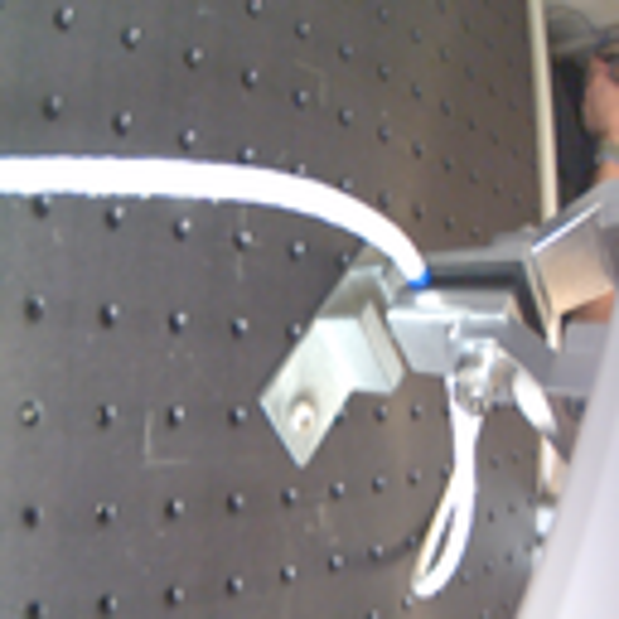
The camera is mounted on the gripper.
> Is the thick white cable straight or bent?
It is bent, curving downward toward its blue end.
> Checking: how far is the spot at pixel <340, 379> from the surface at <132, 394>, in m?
Approx. 0.085 m.
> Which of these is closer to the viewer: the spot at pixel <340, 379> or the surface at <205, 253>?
The surface at <205, 253>.
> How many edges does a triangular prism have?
Nine edges
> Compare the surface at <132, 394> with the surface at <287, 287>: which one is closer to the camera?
The surface at <132, 394>.
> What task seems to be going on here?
Handling or routing a white cable
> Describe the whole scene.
A thick white cable with a blue end curves in from the left to some metal parts mounted over a dark board covered in a grid of holes. A bent metal bracket is fastened to the board, and a white loop hangs below the metal parts. Part of a person can be seen at the right edge.
